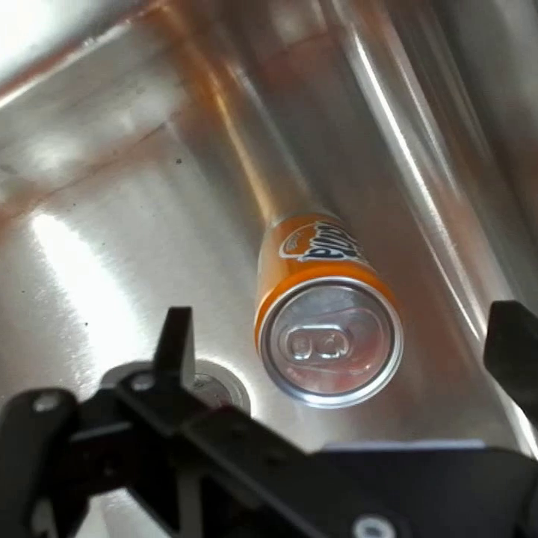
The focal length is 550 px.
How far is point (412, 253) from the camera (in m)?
0.286
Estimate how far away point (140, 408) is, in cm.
10.8
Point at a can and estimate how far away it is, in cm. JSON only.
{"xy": [326, 316], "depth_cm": 18.8}
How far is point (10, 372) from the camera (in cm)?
31.3
